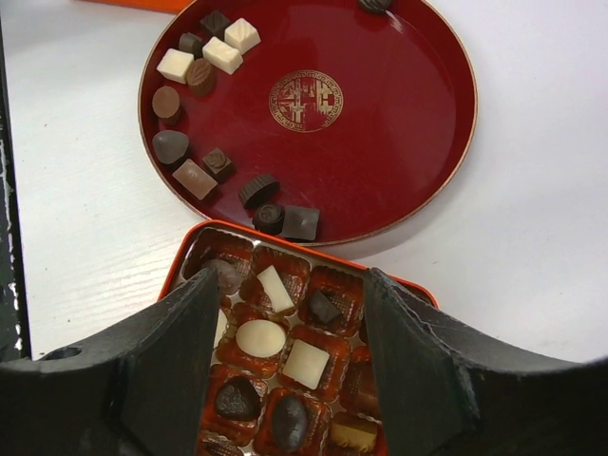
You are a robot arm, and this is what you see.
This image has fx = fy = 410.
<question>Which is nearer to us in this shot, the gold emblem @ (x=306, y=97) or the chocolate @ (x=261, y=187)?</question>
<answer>the chocolate</answer>
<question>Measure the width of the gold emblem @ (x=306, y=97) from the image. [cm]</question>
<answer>~6.9 cm</answer>
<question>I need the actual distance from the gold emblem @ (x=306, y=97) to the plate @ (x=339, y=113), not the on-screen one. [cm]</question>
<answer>~3.6 cm</answer>
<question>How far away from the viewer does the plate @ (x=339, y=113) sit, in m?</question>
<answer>~0.382 m</answer>
